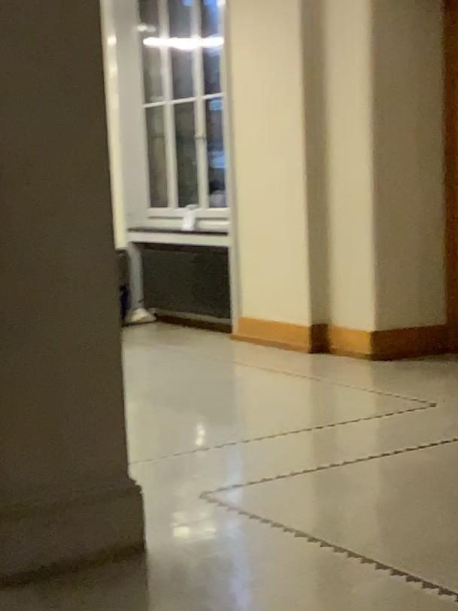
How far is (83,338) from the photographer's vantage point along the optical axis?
14.3 feet

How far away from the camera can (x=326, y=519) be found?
4754 mm

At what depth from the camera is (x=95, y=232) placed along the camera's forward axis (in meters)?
4.34

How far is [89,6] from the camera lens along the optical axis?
13.9 ft

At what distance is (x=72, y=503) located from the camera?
14.2 ft

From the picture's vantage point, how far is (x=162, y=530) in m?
4.75
